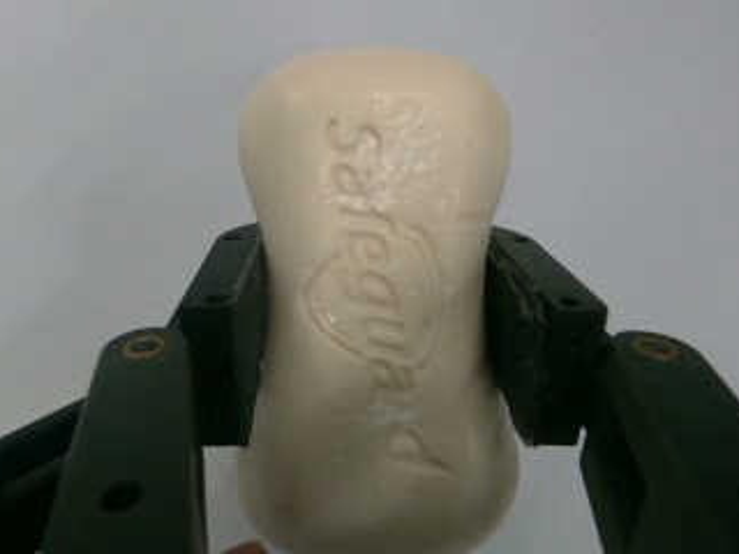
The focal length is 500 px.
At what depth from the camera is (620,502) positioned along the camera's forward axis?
0.222 ft

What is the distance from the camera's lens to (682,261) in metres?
0.187

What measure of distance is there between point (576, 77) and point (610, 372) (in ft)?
0.517

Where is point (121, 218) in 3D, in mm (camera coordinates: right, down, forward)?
(-79, -19, 154)

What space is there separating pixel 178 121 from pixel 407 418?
133mm

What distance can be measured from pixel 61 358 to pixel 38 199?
0.051m

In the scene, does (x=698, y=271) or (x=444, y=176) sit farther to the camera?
(x=698, y=271)

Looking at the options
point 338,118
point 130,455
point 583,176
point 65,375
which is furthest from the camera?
point 583,176

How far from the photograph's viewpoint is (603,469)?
7.1 cm

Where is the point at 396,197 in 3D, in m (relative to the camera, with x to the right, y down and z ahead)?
(0.004, -0.012, 0.074)

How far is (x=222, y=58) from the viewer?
0.169 metres

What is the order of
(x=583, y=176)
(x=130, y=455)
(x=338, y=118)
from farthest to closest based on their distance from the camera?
1. (x=583, y=176)
2. (x=338, y=118)
3. (x=130, y=455)

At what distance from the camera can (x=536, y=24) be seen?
0.638 ft

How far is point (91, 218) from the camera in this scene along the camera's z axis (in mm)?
152

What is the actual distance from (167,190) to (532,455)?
0.145 m

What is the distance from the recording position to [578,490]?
163 millimetres

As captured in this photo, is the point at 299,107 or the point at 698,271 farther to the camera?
the point at 698,271

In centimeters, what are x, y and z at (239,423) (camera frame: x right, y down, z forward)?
(-2.0, 2.2, 7.4)

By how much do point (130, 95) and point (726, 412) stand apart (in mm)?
175

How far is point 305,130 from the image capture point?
75 mm

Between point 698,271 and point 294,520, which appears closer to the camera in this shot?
point 294,520

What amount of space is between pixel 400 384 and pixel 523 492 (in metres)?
0.108

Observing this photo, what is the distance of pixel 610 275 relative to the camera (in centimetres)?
18.0
